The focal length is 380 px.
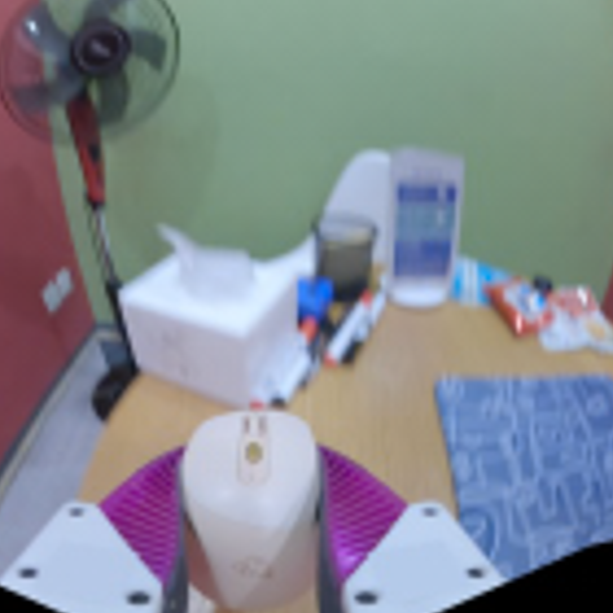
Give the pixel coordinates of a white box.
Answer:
[212,313]

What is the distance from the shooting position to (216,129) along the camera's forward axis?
112.6 cm

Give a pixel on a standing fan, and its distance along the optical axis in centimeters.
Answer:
(94,50), 55.4 centimeters

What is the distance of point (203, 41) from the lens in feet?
3.151

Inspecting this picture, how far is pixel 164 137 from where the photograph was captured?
3.717 feet

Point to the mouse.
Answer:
(247, 488)

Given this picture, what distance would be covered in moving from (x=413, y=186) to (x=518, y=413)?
296 millimetres

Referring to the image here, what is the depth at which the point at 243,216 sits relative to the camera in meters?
1.294

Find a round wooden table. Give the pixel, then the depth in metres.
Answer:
(418, 413), 0.360 metres

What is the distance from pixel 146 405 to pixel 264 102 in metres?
1.043

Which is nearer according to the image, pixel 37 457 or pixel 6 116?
pixel 6 116

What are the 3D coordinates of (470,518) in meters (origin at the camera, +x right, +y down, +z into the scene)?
(0.141, 0.169, 0.255)

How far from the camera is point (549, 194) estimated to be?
1.210 meters

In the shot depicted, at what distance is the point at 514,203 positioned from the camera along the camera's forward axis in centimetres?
124.5

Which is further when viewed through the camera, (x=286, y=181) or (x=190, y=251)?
(x=286, y=181)

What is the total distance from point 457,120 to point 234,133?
747mm

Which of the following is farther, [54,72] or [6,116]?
[6,116]

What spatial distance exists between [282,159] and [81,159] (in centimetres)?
64.0

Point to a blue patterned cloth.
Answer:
(571,470)

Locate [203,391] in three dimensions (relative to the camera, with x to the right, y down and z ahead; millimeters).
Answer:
(-103, 87, 372)

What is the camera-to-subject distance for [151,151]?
115.7 centimetres

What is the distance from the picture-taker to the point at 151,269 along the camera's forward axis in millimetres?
1402

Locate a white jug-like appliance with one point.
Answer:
(426, 229)
